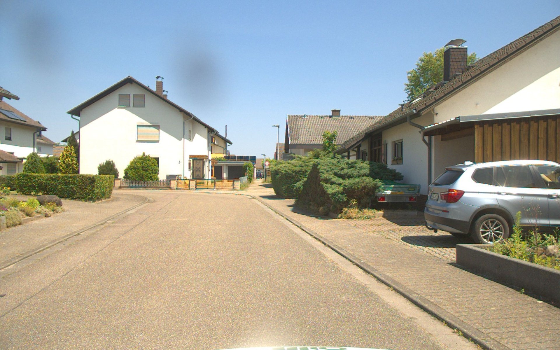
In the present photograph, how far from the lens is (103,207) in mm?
19711

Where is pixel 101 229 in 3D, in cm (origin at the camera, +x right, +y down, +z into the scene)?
(-513, 154, 1315)

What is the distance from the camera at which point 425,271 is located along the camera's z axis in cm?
738

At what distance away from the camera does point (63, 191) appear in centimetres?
2133

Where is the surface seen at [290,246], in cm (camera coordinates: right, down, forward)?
(13, 150, 995)

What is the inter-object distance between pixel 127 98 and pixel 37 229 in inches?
1253

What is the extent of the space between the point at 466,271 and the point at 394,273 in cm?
110

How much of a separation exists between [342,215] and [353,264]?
289 inches

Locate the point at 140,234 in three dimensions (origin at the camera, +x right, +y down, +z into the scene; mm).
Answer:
(-3692, 1509, 12074)

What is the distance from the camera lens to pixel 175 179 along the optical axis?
3932 cm

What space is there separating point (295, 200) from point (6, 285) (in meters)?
16.9

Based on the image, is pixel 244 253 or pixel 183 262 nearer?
pixel 183 262

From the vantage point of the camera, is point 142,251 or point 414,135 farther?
point 414,135

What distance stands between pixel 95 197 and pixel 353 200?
12183 millimetres

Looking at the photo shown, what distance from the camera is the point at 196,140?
47696 millimetres

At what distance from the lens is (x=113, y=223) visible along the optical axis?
14.9 meters

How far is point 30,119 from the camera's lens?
5674 centimetres

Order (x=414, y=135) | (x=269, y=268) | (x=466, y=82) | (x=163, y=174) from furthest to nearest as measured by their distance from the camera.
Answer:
(x=163, y=174)
(x=414, y=135)
(x=466, y=82)
(x=269, y=268)

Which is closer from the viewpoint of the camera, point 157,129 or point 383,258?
point 383,258

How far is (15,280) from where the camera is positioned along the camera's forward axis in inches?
272

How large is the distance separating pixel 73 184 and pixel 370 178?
1328 centimetres

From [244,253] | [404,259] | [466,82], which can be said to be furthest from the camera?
[466,82]

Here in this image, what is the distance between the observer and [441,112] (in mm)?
15869
